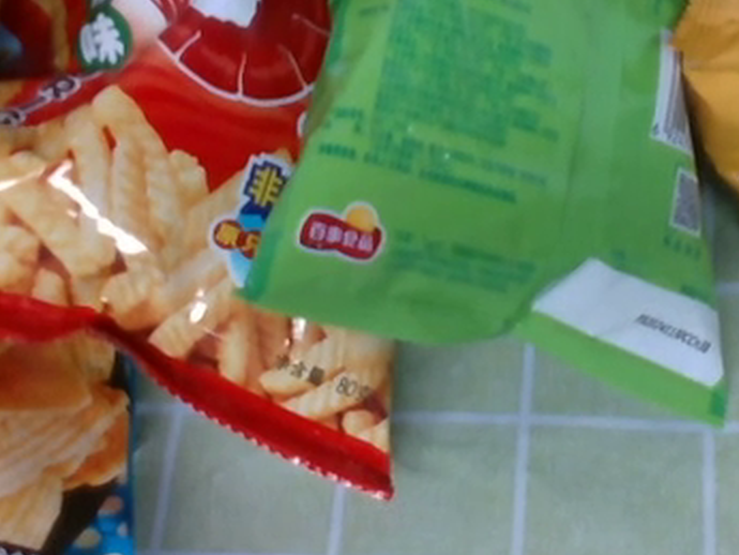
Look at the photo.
Depth order question: does the green bag at pixel (485, 88) come after the red shrimp-chip bag at pixel (161, 131) going away from the camera?
no
Depth order question: does the point at (371, 168) come after the point at (16, 442) going away from the camera?
no
Depth order question: does the point at (86, 69) come after the point at (18, 271) going away from the camera?
yes
